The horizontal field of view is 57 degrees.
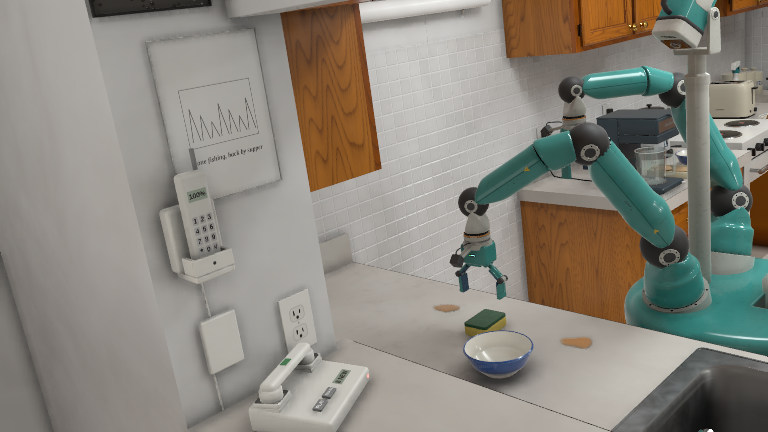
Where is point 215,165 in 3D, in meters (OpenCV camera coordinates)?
(-0.288, -0.086, 1.201)

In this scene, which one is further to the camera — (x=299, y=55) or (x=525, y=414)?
(x=299, y=55)

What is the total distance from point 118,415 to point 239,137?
69.0 cm

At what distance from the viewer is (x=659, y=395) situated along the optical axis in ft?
4.418

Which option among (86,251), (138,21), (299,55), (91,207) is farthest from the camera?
(299,55)

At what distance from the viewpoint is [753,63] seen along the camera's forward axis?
14.928 feet

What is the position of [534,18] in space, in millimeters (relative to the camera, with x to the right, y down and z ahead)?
(580, -762, 2704)

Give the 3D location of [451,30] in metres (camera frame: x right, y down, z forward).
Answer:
(0.251, -0.691, 2.611)

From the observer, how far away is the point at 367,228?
241.4cm

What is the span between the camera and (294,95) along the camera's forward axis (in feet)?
4.679

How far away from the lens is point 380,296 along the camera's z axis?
2031 millimetres

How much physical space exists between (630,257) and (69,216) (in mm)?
2063

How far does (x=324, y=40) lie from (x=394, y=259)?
3.906 ft

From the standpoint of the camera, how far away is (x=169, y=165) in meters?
1.145

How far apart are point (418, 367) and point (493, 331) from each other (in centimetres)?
32.1

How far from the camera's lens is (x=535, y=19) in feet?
8.866

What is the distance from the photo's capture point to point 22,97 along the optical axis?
1.350 metres

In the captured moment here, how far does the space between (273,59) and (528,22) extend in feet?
5.634

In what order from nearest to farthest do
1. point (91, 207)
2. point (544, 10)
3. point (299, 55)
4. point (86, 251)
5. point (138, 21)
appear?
point (138, 21) < point (91, 207) < point (86, 251) < point (299, 55) < point (544, 10)

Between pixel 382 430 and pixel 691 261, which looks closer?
pixel 382 430

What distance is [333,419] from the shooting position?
1.138 metres

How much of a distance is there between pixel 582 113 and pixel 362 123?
65.3 cm

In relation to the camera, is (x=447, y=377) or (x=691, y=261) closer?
(x=447, y=377)
